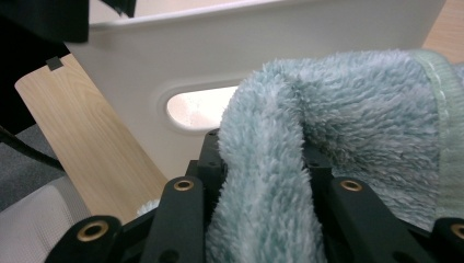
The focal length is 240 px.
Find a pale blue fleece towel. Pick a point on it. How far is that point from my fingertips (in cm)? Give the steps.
Where the fingertips would meet: at (250, 145), depth ≈ 11.2 cm
Pale blue fleece towel: at (351, 136), depth ≈ 8.1 cm
Forward = object depth − fingertip depth = 8.1 − 11.2 = -3.1 cm
Right of the fingertips ≈ 3.2 cm
Down from the fingertips ≈ -0.5 cm
Total distance = √(forward² + right² + down²) = √((-3.1)² + 3.2² + (-0.5)²) = 4.5 cm
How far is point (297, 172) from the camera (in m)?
0.07
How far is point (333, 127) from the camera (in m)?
0.08
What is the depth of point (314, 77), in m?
0.08
